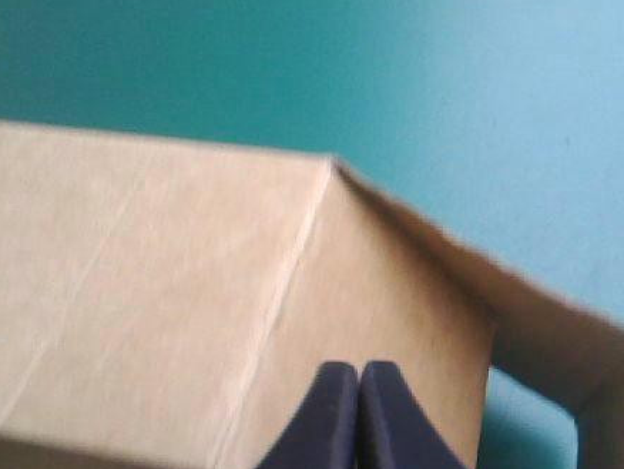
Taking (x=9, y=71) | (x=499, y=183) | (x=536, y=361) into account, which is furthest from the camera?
(x=9, y=71)

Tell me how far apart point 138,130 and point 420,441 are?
482 mm

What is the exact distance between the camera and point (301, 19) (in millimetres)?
563

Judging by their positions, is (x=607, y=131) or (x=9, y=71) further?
(x=9, y=71)

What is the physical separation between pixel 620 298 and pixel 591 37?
0.204 meters

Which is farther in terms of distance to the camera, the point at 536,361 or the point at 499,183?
the point at 499,183

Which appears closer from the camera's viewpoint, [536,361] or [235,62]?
[536,361]

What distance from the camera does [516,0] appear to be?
52.9 centimetres

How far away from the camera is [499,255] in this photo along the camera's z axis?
1.410 feet

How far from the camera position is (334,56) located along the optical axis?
0.537 meters

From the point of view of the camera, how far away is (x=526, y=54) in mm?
501

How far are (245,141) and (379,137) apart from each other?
0.098 metres

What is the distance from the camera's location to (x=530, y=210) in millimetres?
440

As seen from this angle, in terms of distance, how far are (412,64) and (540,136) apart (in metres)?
0.112

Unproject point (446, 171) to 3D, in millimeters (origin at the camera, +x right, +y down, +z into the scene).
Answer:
(90, -42, 467)

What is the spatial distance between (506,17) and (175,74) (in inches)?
10.17

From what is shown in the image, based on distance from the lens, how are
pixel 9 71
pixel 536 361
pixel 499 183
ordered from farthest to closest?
pixel 9 71 → pixel 499 183 → pixel 536 361

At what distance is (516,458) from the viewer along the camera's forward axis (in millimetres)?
373

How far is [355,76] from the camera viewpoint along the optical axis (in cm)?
52.3

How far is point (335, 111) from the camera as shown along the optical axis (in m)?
0.510

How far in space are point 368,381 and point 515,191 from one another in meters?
0.364

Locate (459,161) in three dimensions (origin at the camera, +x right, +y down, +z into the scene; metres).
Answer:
(0.099, -0.049, 0.469)

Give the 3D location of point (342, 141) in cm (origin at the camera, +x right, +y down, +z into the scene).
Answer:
(2.2, -6.6, 49.5)
